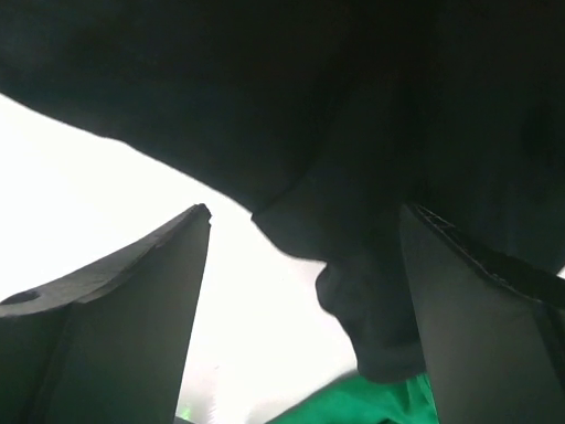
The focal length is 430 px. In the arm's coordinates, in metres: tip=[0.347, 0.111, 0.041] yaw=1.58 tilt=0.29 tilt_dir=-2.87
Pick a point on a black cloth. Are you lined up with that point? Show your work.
Black cloth: pixel (336, 56)
Spot straight below the gripper: (305, 197)
Error right in the image ≈ 0.009 m
Error up in the image ≈ 0.051 m
Image right, in the arm's axes = (cos(yaw), sin(yaw)) = (cos(1.58), sin(1.58)) = (-0.009, 1.000)
Image up, in the arm's axes = (-sin(yaw), cos(yaw)) = (-1.000, -0.009)
Move = error right × image right + error up × image up = 0.009 × (-0.009, 1.000) + 0.051 × (-1.000, -0.009) = (-0.051, 0.009) m
Target = tip + move = (0.347, 0.111) + (-0.051, 0.009) = (0.296, 0.120) m
Distance to move = √((-0.051)² + 0.009²) = 0.052 m
Lined up (within 0.02 m)? 0.052 ≥ 0.02, so no
